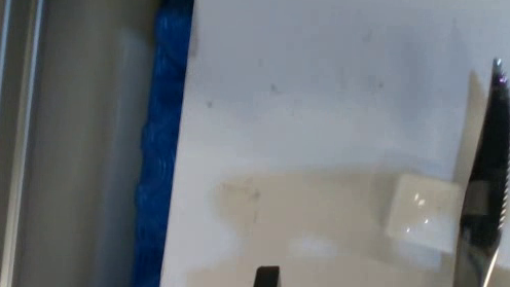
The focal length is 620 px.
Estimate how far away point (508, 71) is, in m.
0.279
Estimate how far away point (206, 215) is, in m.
0.315
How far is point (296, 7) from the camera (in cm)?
30.1
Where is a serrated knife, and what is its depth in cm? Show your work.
Location: (484, 205)
Opposite edges: (459, 219), (502, 225)
Apparent size = √((502 - 459)² + (225 - 219)²) = 43 px
Actual size ≈ 1.8 cm
Distance = focal length · actual size / apparent size = 620 · 1.8 / 43 = 26.0 cm
